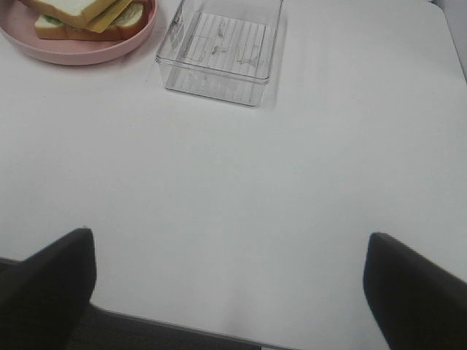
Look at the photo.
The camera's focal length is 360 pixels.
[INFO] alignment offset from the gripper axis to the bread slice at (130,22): 0.125m to the left / 0.072m up
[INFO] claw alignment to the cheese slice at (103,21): 0.156m to the left / 0.072m up
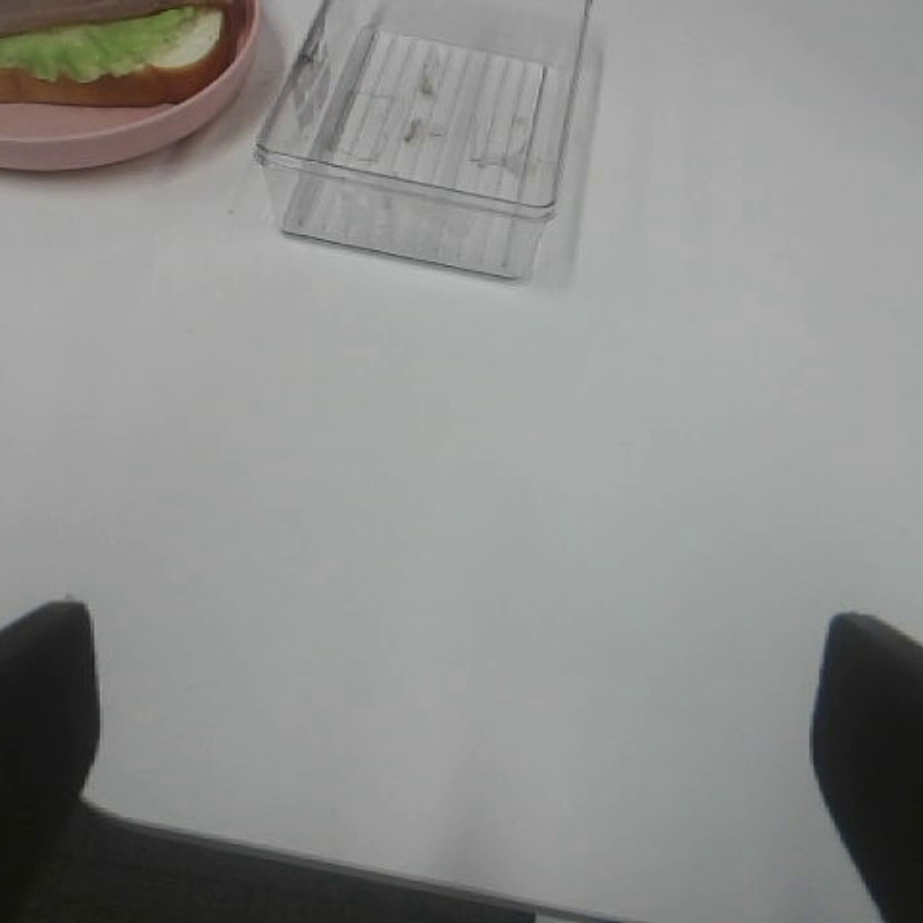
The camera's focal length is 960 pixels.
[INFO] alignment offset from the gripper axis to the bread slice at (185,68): 0.128m to the left / 0.067m up
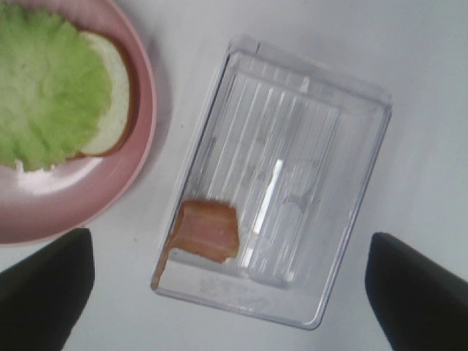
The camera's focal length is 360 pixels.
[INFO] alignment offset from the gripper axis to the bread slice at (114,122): 0.084m to the left / 0.004m up
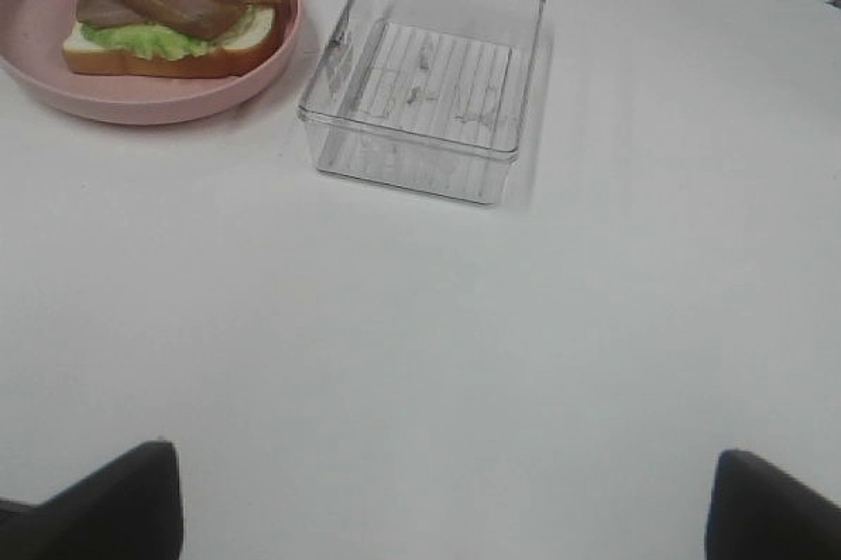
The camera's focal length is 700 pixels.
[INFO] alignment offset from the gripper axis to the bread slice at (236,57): 0.134m to the left / 0.063m up
